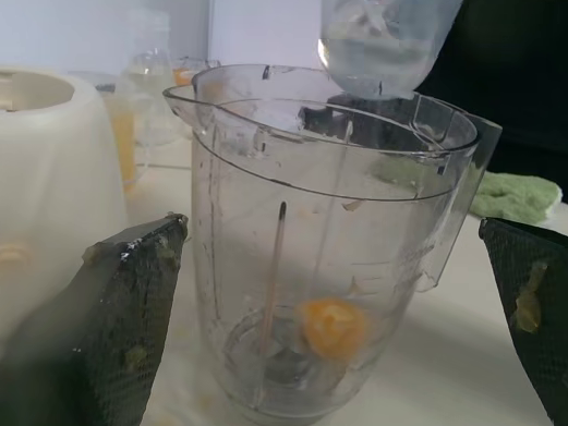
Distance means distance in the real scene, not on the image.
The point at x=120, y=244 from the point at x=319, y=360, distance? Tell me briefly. Approximately 155mm.
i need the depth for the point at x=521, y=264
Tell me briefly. 82mm from the camera.
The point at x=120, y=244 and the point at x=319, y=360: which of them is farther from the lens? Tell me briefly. Probably the point at x=319, y=360.
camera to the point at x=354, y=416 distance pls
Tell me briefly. Maybe 249mm.
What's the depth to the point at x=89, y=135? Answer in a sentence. The camera is 222mm from the point at x=89, y=135.
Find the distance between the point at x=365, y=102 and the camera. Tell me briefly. 232mm or so.
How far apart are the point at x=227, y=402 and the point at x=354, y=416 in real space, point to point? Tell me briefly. Somewhere around 74mm.
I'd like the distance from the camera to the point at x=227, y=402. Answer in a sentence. That's 247mm.
